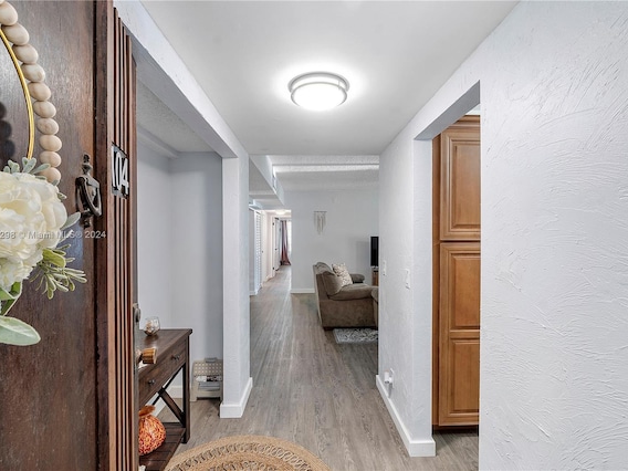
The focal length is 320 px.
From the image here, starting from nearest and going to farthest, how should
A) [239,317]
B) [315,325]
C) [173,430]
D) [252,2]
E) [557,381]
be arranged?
[557,381], [252,2], [173,430], [239,317], [315,325]

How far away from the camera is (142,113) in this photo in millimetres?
2121

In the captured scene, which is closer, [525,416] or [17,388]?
[17,388]

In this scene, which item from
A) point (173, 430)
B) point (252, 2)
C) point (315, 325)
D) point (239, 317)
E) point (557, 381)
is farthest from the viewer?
point (315, 325)

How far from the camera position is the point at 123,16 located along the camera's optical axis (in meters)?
0.97

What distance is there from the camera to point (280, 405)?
280 cm

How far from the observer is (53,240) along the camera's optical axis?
451mm

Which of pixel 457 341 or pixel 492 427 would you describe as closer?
pixel 492 427

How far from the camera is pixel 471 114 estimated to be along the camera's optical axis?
2238 millimetres

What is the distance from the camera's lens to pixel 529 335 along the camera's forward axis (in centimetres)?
100

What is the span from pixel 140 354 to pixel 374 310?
3852 mm

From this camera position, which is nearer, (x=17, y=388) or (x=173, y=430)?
(x=17, y=388)

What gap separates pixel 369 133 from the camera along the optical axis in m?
2.42

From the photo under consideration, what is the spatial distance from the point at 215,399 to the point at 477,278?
2494mm

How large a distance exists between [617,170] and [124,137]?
4.26 feet

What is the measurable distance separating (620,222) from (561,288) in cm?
24

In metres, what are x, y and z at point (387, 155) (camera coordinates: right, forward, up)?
(0.66, 2.83, 0.71)

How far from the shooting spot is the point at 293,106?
6.26 ft

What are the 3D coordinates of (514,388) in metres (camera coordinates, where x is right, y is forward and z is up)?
(0.69, 1.08, -0.52)

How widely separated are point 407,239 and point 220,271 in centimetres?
179

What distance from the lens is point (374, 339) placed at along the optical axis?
450 cm

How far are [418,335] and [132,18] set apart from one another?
7.02 ft

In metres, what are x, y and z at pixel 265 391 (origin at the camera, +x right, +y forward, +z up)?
(-0.45, 3.02, -1.48)
